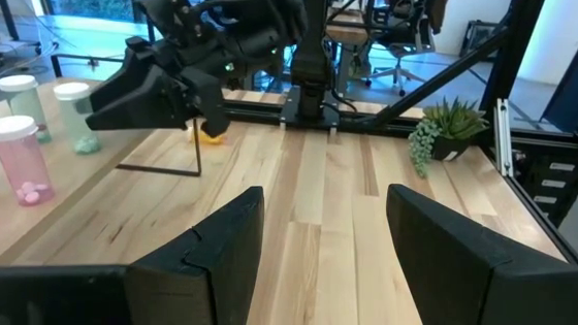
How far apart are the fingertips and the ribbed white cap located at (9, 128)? about 23.8 centimetres
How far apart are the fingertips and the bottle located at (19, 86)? about 33.4 centimetres
